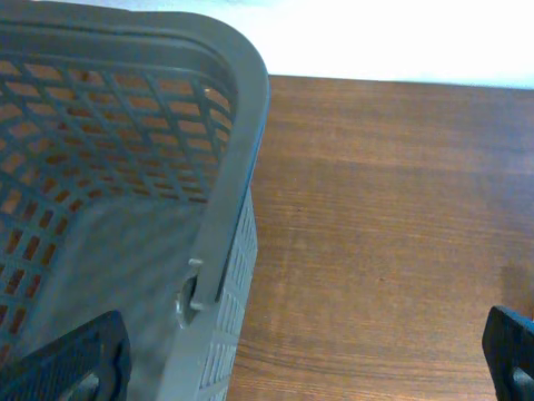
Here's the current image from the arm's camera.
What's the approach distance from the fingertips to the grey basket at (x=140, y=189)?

approximately 13.3 inches

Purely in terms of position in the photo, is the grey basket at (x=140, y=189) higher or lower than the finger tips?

higher

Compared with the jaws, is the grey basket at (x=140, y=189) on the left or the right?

left

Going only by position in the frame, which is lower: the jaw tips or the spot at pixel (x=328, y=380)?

the spot at pixel (x=328, y=380)

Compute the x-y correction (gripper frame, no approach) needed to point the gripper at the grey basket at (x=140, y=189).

8.2 inches left, 4.4 inches down

